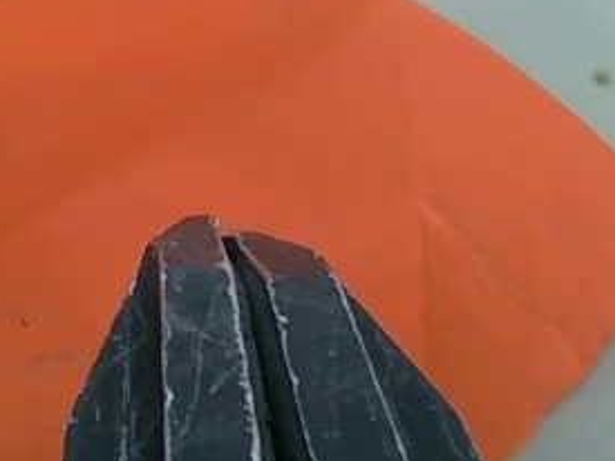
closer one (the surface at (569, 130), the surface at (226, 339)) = The surface at (226, 339)
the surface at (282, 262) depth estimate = 8.1cm
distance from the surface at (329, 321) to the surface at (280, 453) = 1.3cm
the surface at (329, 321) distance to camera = 7.4cm
